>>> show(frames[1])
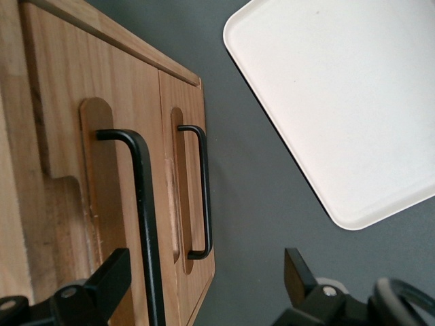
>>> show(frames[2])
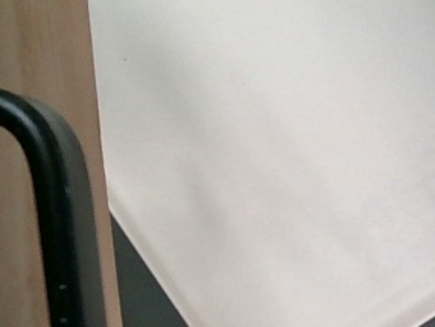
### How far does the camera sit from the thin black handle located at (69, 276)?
11.6 centimetres

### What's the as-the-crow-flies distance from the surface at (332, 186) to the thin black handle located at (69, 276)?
27.1 centimetres

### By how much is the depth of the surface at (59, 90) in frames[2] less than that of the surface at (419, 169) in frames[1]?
16.8 centimetres

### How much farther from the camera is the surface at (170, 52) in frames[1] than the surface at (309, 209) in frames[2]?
6.2 centimetres

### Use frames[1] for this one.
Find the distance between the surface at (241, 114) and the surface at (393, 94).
22.0 centimetres

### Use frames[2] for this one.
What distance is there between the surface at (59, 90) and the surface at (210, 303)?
21.4 centimetres

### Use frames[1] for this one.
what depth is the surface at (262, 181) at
42.9 centimetres

